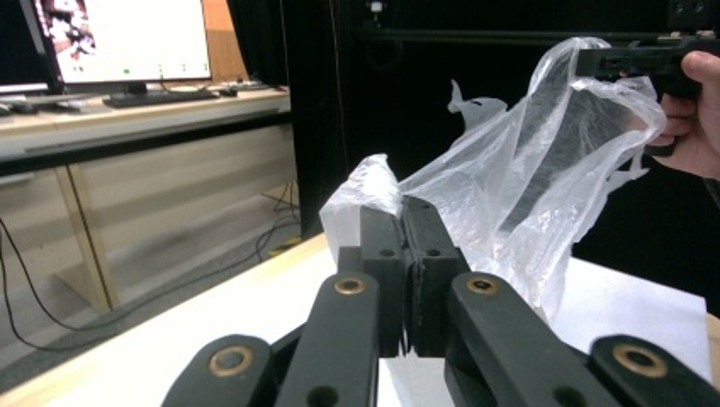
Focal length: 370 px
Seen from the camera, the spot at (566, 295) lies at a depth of 20.1 in.
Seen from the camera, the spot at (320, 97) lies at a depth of 60.9 in.
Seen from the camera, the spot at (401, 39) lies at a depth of 55.9 in.
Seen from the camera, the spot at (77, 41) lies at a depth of 53.8 in.
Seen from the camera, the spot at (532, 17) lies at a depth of 46.9 in.
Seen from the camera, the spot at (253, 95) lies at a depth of 69.7 in.
